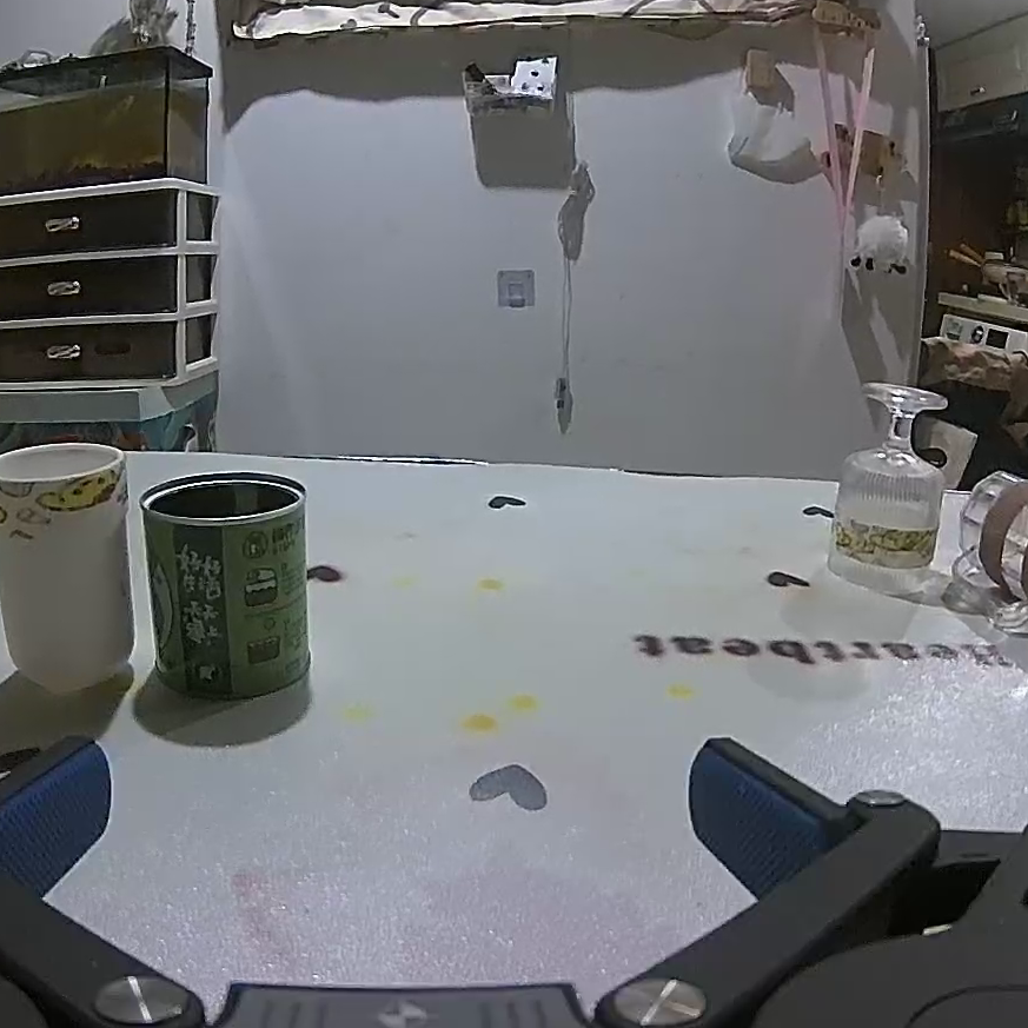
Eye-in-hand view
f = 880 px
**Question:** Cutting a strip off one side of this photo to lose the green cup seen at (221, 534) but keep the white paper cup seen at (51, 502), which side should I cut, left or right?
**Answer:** Right.

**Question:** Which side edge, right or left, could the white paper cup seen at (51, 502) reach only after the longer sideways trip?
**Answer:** Right.

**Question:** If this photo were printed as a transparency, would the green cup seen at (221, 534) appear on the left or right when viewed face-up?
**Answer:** Left.

